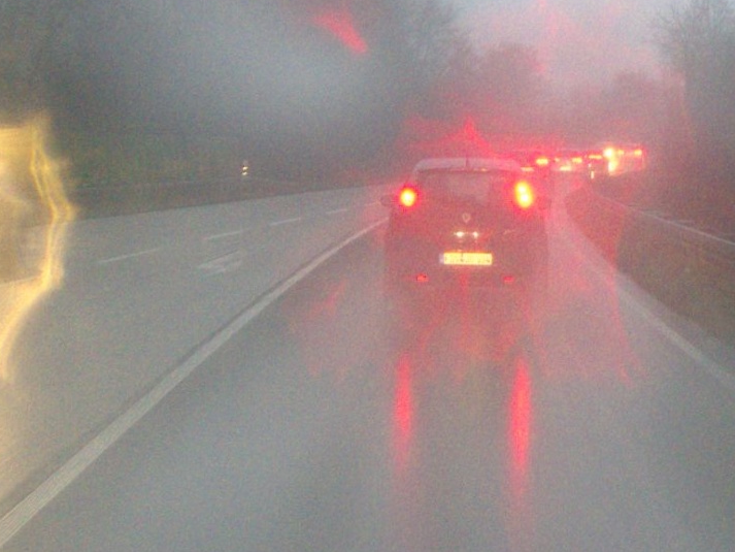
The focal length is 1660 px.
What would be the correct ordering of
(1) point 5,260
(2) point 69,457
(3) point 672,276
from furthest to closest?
(3) point 672,276
(1) point 5,260
(2) point 69,457

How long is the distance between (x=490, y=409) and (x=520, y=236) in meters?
1.54

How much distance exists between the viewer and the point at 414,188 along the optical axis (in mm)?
15820

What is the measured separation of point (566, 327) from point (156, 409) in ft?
19.8

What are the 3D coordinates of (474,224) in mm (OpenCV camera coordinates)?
(993, -452, 15441)

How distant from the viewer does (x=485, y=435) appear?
15509 millimetres

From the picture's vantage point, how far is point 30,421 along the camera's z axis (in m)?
9.82

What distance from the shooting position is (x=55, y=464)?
27.5 feet

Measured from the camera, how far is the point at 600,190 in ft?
169

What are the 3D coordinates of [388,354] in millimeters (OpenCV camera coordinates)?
(198, 683, 15455)

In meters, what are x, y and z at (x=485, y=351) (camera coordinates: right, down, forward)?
(1.09, 0.66, 15.44)

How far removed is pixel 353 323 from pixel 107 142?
25997mm

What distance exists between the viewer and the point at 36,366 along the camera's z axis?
12050 millimetres

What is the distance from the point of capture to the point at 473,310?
1548 cm

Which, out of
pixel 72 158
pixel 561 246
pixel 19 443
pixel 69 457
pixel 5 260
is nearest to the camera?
pixel 69 457

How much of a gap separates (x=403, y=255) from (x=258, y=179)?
37.9 m

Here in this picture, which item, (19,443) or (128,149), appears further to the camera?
(128,149)

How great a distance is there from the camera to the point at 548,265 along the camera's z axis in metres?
15.4

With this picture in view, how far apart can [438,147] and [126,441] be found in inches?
277

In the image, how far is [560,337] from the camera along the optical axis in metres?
15.4

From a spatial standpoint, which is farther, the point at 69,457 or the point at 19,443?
the point at 19,443

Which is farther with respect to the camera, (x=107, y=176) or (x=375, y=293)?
(x=107, y=176)

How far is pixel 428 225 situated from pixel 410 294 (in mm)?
638
